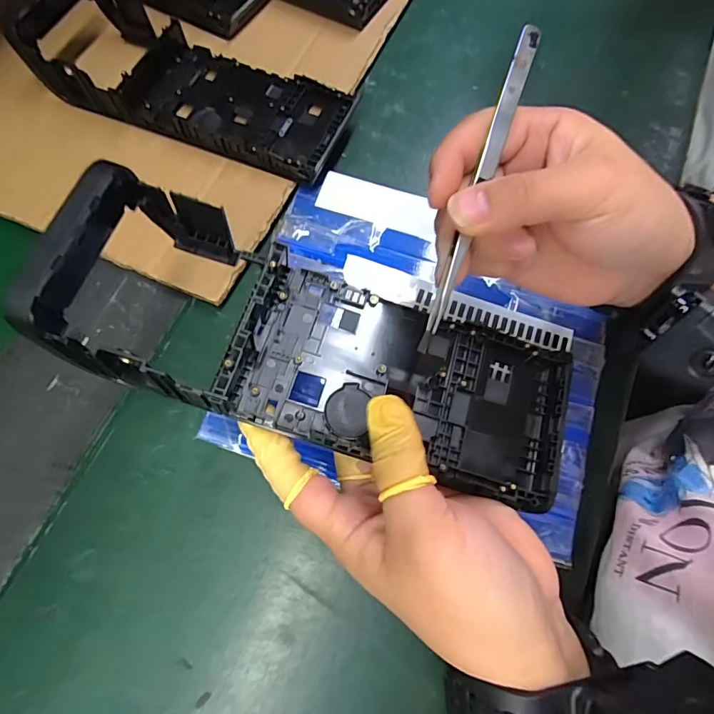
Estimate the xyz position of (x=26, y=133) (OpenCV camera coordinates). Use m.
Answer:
(-0.233, -0.157, 0.327)

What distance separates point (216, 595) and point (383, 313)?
160mm

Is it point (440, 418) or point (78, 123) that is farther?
point (78, 123)

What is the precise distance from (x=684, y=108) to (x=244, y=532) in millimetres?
441

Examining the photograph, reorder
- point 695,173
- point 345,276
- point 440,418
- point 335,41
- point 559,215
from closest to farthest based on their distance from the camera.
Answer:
point 559,215 → point 440,418 → point 345,276 → point 335,41 → point 695,173

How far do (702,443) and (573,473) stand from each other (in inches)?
2.38

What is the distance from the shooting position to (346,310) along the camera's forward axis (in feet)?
0.709

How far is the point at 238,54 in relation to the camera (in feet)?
1.154

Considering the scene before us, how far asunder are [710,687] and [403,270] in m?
0.223

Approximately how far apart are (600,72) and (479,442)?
34.6cm

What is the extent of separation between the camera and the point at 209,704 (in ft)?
0.709

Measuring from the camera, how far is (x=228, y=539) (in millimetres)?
236

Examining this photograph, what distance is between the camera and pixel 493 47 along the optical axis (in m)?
0.376

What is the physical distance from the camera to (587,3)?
0.398 metres

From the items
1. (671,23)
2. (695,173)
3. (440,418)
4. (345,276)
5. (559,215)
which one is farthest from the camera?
(695,173)

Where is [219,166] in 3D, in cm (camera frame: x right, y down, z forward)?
(-9.2, -12.8, 31.2)

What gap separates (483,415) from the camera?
208mm

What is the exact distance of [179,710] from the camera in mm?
215

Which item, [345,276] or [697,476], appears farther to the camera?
[345,276]

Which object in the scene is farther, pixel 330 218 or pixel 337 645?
pixel 330 218

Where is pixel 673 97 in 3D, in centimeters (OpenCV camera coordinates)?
(25.0, -20.5, 36.7)

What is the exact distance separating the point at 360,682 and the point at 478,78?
0.409 m

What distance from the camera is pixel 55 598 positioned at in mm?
227
